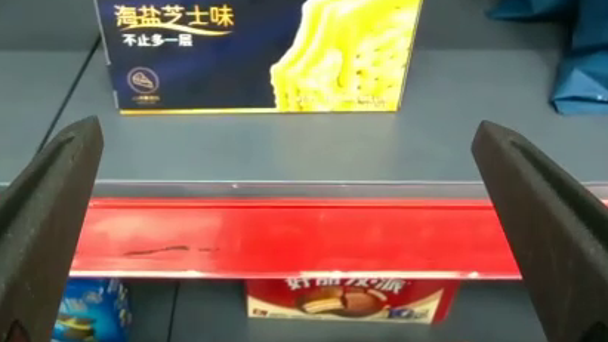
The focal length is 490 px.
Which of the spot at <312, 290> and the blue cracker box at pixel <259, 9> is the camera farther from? the spot at <312, 290>
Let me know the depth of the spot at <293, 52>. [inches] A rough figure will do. 13 inches
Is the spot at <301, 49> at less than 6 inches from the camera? no
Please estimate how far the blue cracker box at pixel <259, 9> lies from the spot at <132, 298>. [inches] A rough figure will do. 24 inches
